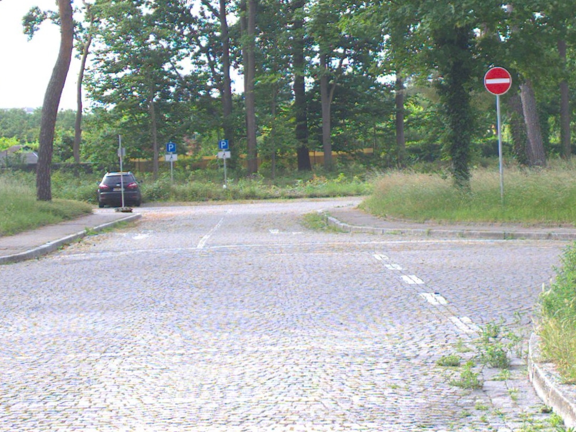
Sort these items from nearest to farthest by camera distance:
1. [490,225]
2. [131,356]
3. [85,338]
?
[131,356]
[85,338]
[490,225]

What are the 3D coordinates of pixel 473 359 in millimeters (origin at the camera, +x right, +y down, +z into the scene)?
(1399, 1073, 13697)

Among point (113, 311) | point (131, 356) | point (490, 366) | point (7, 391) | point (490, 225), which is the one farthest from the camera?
point (490, 225)

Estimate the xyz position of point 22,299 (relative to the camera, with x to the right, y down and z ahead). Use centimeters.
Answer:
(-306, 95, 2101)

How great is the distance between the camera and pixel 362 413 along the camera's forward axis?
1106 centimetres

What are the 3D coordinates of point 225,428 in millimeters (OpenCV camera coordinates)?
(-358, 1218, 10512)

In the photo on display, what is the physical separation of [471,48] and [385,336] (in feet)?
95.3

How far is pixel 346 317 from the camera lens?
17.4 meters

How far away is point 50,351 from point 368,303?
16.0 feet

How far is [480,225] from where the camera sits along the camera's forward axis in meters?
38.8

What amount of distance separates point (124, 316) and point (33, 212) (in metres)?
30.5

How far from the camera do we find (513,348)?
535 inches

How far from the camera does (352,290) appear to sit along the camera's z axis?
2073 centimetres

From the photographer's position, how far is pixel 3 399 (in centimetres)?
1198

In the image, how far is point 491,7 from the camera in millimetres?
40276

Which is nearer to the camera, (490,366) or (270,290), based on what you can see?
(490,366)

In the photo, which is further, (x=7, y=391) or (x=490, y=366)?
(x=490, y=366)

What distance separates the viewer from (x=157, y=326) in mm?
16989

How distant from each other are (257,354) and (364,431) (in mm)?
4036

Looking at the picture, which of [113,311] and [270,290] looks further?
[270,290]

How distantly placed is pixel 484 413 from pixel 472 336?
4.21 metres

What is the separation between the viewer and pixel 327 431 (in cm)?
1029

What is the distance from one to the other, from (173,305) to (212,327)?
280 cm
